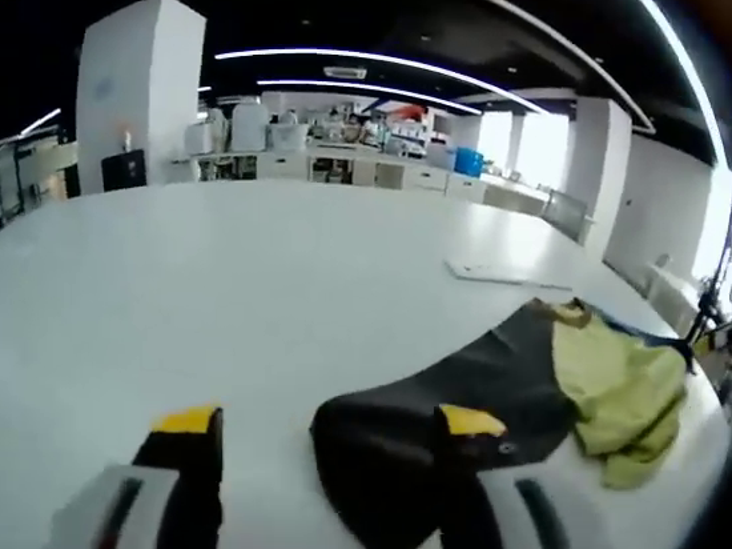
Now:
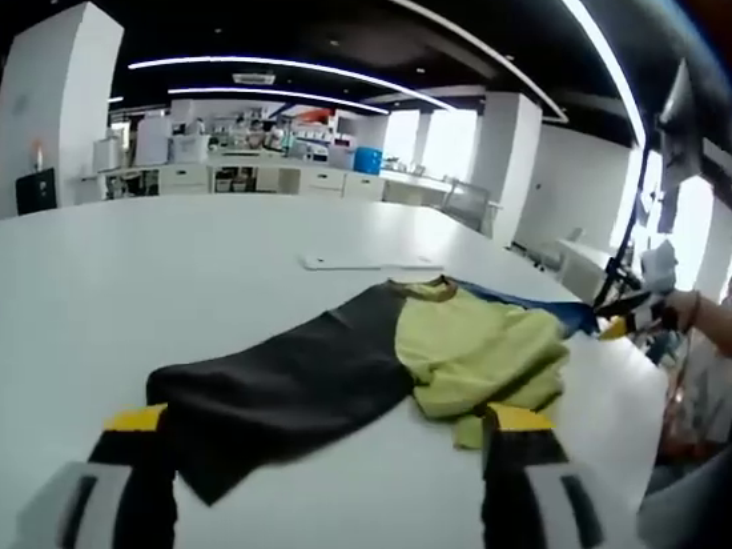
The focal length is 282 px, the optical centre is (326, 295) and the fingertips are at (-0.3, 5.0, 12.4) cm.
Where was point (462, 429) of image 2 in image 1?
[611, 468]
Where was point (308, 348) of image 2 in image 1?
[483, 375]
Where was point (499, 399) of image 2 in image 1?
[639, 439]
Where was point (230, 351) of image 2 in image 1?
[399, 372]
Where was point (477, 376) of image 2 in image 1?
[625, 414]
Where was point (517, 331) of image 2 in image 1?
[655, 368]
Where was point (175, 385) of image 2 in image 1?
[348, 415]
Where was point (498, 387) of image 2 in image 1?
[643, 427]
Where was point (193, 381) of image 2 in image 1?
[372, 412]
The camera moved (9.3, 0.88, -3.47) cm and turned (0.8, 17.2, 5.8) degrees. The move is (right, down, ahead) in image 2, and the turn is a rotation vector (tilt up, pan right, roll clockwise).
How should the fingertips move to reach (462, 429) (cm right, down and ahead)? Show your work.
Same point in image 1: (611, 468)
Lens distortion: too large to triangulate
Depth ≈ 20.7 cm
Right of the camera ≈ 11.9 cm
Down from the camera ≈ 11.8 cm
From the fingertips = (right, down, depth) − fingertips = (11.9, 11.8, 20.7) − (-0.3, 5.0, 12.4) = (12.2, 6.8, 8.3) cm
Is that point where the fingertips would close? no
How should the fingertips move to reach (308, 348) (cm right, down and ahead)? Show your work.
Same point in image 1: (483, 375)
Lens distortion: too large to triangulate
Depth ≈ 27.6 cm
Right of the camera = (x − centre x) × depth / focal length = (308 − 326) × 27.6 / 282 = -1.8 cm
Down from the camera = (y − centre y) × depth / focal length = (348 − 295) × 27.6 / 282 = 5.2 cm
From the fingertips = (right, down, depth) − fingertips = (-1.8, 5.2, 27.6) − (-0.3, 5.0, 12.4) = (-1.5, 0.2, 15.2) cm
Is that point where the fingertips would close? no
